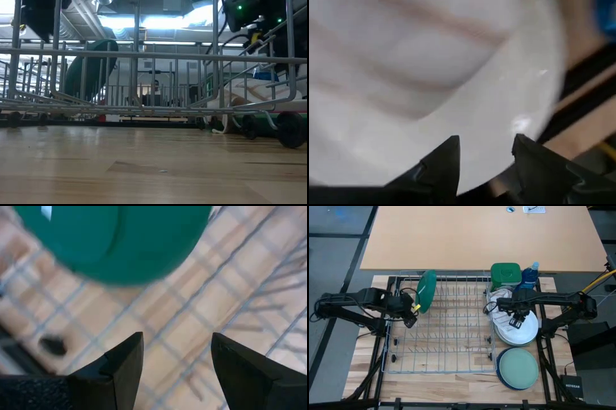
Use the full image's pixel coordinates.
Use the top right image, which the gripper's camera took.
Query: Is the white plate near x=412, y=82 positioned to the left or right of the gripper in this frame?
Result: Going by the photo, left.
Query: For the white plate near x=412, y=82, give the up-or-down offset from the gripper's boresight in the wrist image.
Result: Approximately 11 millimeters up.
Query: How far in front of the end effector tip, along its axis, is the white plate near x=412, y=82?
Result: Estimated 117 millimeters.
